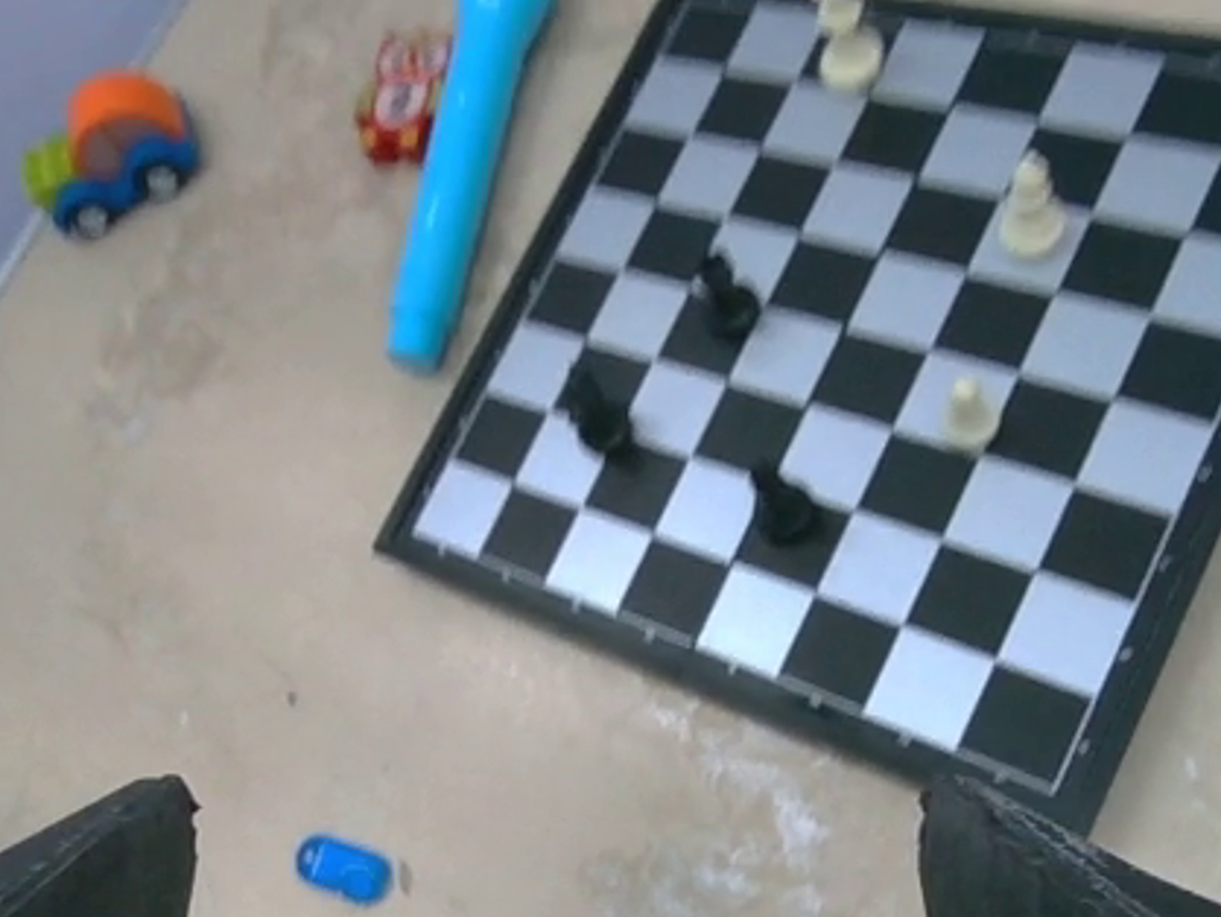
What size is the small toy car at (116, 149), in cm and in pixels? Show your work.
True size ≈ 9.9 cm
Edge pixels: (50, 216), (174, 92)
Size in pixels = √((174 - 50)² + (216 - 92)²) = 175 px
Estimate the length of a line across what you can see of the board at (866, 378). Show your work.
True size ≈ 31.3 cm
Edge pixels: (727, 702), (1025, 13)
Size in pixels = √((1025 - 727)² + (702 - 13)²) = 751 px
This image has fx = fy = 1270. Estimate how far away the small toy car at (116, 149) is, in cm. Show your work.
Distance = focal length · true size / size in pixels = 1270 · 9.9 / 175 = 71.8 cm
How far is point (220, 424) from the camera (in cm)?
65.1
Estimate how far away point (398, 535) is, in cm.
56.5
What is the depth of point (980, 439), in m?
0.471
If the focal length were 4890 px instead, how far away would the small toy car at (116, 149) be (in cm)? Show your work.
Distance = focal length · true size / size in pixels = 4890 · 9.9 / 175 = 276.6 cm
